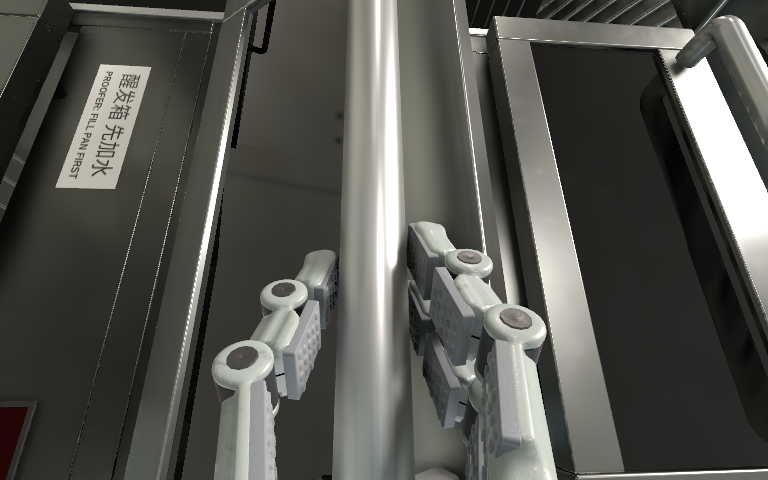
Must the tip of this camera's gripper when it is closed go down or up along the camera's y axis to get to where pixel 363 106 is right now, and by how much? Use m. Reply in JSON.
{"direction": "up", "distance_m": 0.071}

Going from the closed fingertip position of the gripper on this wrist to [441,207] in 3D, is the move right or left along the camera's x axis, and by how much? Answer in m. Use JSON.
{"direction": "right", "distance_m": 0.034}

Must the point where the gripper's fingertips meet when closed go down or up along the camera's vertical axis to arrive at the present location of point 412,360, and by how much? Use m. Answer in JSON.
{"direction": "down", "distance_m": 0.040}

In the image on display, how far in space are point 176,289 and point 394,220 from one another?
0.234 metres

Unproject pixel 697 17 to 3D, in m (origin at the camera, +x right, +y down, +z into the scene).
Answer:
(0.999, -0.709, 1.189)

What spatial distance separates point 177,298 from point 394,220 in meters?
0.229

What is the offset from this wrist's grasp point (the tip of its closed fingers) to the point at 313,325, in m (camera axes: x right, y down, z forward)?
(-0.017, 0.010, -0.032)

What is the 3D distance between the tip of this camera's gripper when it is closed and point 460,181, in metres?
0.078

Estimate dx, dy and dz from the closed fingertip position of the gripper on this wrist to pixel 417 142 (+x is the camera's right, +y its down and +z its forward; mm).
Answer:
(23, -72, 69)

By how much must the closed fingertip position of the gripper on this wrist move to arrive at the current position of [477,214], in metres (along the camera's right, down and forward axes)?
(0.049, -0.029, 0.035)

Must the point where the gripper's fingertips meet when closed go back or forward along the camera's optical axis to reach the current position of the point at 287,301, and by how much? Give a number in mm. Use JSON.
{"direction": "back", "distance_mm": 29}

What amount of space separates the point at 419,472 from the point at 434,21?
0.252 m

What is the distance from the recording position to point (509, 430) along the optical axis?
0.217 feet

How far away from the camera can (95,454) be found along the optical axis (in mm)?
283

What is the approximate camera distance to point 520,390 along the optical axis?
7.4cm

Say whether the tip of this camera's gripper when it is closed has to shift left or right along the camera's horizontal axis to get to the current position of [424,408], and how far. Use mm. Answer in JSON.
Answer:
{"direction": "right", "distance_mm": 22}

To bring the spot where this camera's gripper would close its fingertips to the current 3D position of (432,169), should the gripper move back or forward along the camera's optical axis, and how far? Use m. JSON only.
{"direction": "forward", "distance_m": 0.057}

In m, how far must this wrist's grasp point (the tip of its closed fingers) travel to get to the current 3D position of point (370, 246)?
0.021

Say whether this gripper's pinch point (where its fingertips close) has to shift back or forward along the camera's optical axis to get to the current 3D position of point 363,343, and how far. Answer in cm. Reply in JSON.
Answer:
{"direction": "back", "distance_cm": 2.7}

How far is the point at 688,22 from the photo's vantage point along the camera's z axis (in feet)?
4.018
